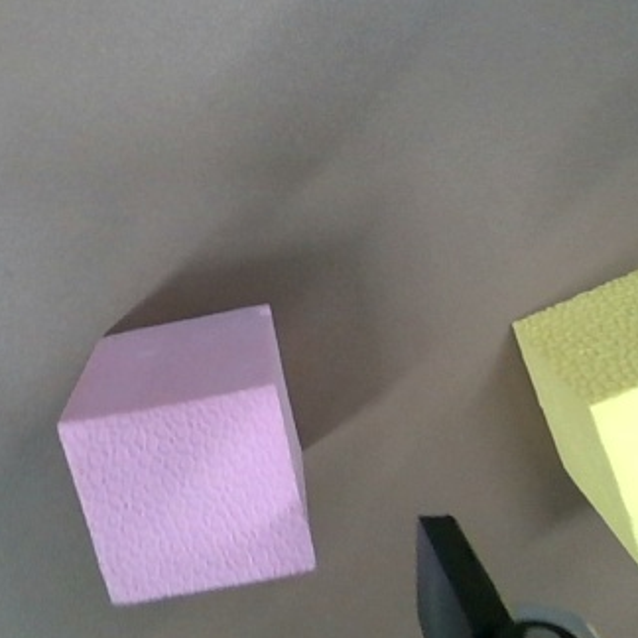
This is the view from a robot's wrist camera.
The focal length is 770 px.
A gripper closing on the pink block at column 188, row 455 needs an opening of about 6.0 centimeters.
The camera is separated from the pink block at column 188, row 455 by 20.1 centimeters.
